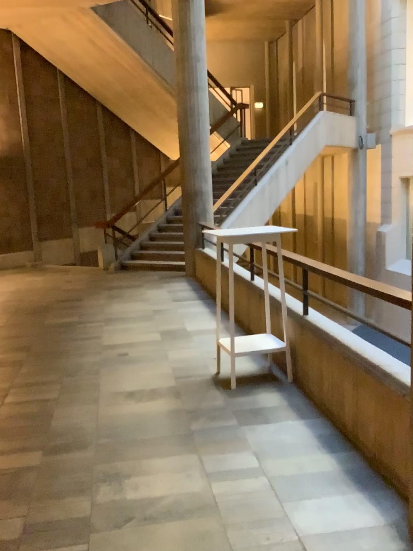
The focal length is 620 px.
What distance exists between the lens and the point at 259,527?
273 centimetres

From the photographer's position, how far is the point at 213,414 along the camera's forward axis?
412 cm

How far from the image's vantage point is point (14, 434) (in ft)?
12.9

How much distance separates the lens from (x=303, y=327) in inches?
181

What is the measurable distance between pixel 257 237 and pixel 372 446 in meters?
1.92

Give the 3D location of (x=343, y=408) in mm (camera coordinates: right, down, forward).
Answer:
(846, 820, 3778)

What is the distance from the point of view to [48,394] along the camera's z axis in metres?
4.67

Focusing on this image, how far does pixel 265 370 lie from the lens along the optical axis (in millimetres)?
4814

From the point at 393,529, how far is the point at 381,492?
33 centimetres

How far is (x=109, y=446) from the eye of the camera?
368 cm

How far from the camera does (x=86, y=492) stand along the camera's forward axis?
3.12 m

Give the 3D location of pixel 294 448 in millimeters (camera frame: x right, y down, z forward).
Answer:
(508, 1000, 3529)

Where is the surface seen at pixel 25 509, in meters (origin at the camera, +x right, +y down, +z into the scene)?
(-0.88, 1.13, 2.97)

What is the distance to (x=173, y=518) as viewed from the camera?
283cm
